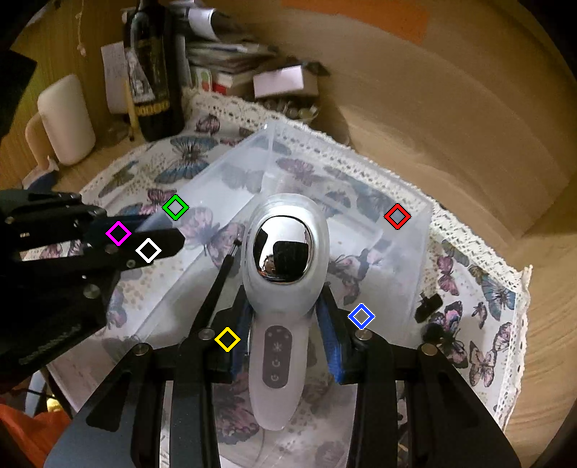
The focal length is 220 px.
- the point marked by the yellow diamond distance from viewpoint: 3.0 inches.
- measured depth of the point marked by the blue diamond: 6.9 inches.
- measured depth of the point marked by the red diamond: 7.4 inches.
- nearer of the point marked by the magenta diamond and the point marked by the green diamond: The point marked by the magenta diamond.
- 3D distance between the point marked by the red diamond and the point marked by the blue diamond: 3.8 inches.
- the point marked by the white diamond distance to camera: 4.0 inches.
